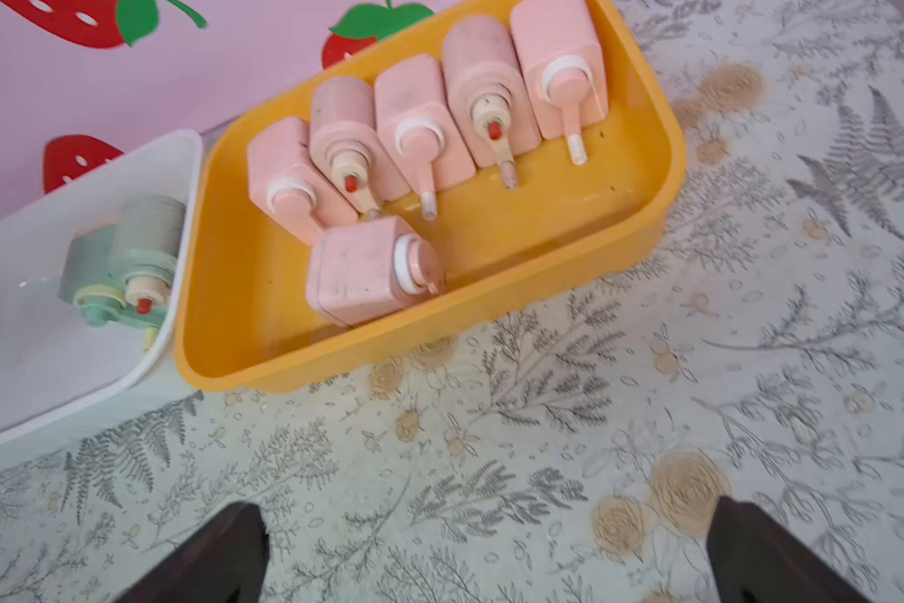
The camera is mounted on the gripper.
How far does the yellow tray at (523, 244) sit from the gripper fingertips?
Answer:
0.264 m
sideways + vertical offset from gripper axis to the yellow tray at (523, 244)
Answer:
0.026 m to the right and 0.054 m down
